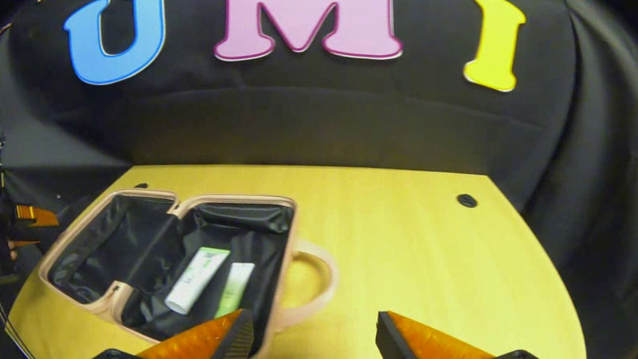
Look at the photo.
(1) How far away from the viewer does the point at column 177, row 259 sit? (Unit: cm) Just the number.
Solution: 36.6
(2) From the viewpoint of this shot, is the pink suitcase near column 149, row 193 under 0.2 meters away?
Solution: No
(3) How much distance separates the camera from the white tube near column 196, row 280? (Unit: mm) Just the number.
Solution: 315
